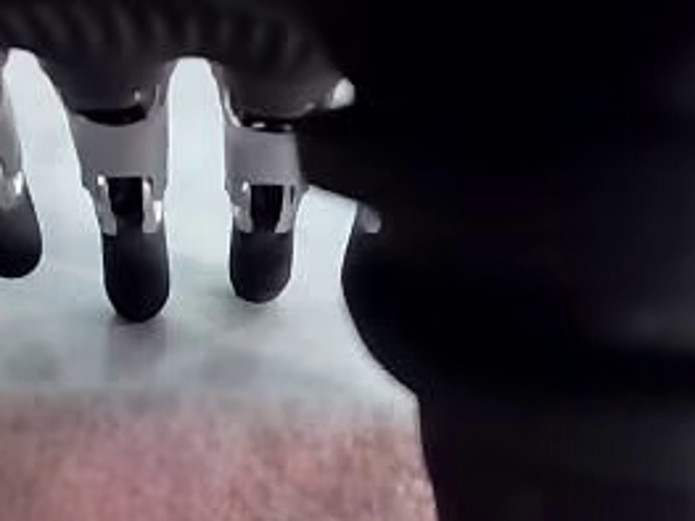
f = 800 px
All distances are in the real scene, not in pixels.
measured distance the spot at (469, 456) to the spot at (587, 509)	0.4 in
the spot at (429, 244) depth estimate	2.5 in
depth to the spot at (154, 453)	5.6 in
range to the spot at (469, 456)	2.6 in
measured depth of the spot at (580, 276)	2.3 in
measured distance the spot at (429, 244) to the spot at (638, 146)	0.6 in
